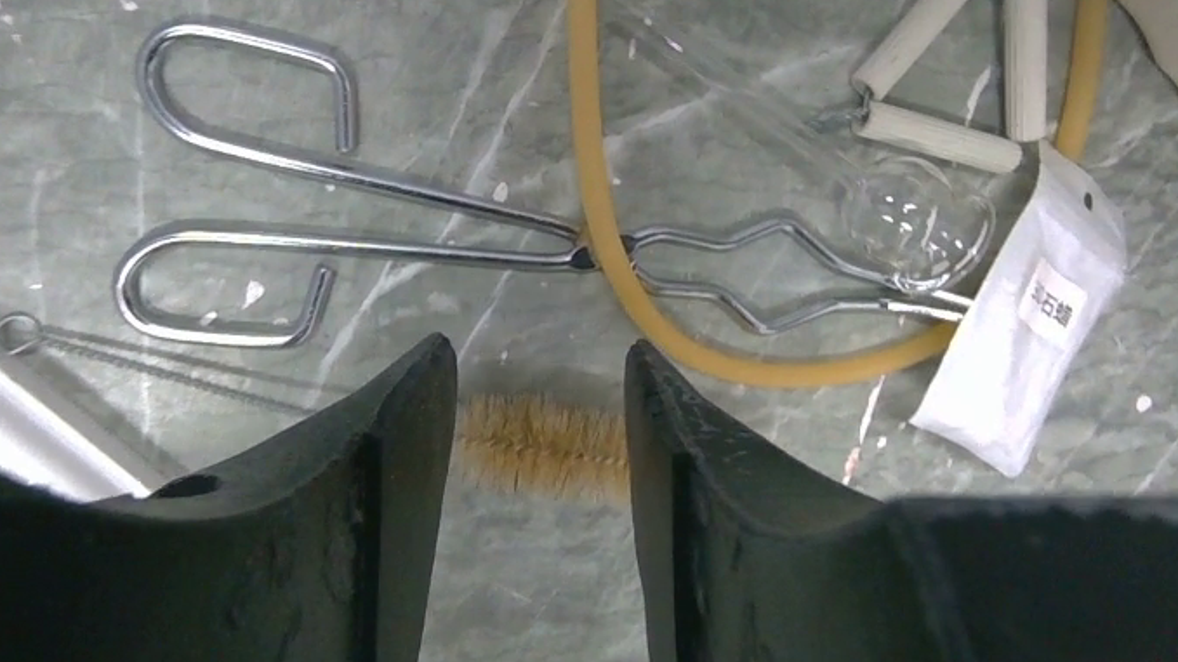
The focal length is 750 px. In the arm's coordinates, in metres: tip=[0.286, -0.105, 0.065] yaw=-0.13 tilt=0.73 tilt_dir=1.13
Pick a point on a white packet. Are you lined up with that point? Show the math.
White packet: pixel (1055, 277)
Spot straight below the gripper: (490, 285)
Error right in the picture ≈ 0.168 m
Error up in the picture ≈ 0.000 m
Picture right, in the arm's axes = (cos(yaw), sin(yaw)) = (cos(-0.13), sin(-0.13)) = (0.992, -0.130)
Picture up, in the arm's axes = (-sin(yaw), cos(yaw)) = (0.130, 0.992)
Move = error right × picture right + error up × picture up = 0.168 × (0.992, -0.130) + 0.000 × (0.130, 0.992) = (0.167, -0.022) m
Goal = tip + move = (0.286, -0.105) + (0.167, -0.022) = (0.453, -0.127) m
Length of the move = √(0.167² + (-0.022)²) = 0.168 m
Lined up (within 0.02 m)? 0.168 ≥ 0.02, so no
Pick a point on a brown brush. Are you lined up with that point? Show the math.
Brown brush: pixel (542, 449)
Spot straight below the gripper: (490, 285)
Error right in the picture ≈ 0.013 m
Error up in the picture ≈ -0.043 m
Picture right, in the arm's axes = (cos(yaw), sin(yaw)) = (cos(-0.13), sin(-0.13)) = (0.992, -0.130)
Picture up, in the arm's axes = (-sin(yaw), cos(yaw)) = (0.130, 0.992)
Move = error right × picture right + error up × picture up = 0.013 × (0.992, -0.130) + (-0.043) × (0.130, 0.992) = (0.007, -0.044) m
Goal = tip + move = (0.286, -0.105) + (0.007, -0.044) = (0.293, -0.149) m
Length of the move = √(0.007² + (-0.044)²) = 0.045 m
Lined up (within 0.02 m)? 0.045 ≥ 0.02, so no
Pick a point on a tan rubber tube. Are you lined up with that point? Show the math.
Tan rubber tube: pixel (860, 367)
Spot straight below the gripper: (490, 285)
Error right in the picture ≈ 0.118 m
Error up in the picture ≈ -0.031 m
Picture right, in the arm's axes = (cos(yaw), sin(yaw)) = (cos(-0.13), sin(-0.13)) = (0.992, -0.130)
Picture up, in the arm's axes = (-sin(yaw), cos(yaw)) = (0.130, 0.992)
Move = error right × picture right + error up × picture up = 0.118 × (0.992, -0.130) + (-0.031) × (0.130, 0.992) = (0.113, -0.046) m
Goal = tip + move = (0.286, -0.105) + (0.113, -0.046) = (0.399, -0.151) m
Length of the move = √(0.113² + (-0.046)²) = 0.122 m
Lined up (within 0.02 m)? 0.122 ≥ 0.02, so no
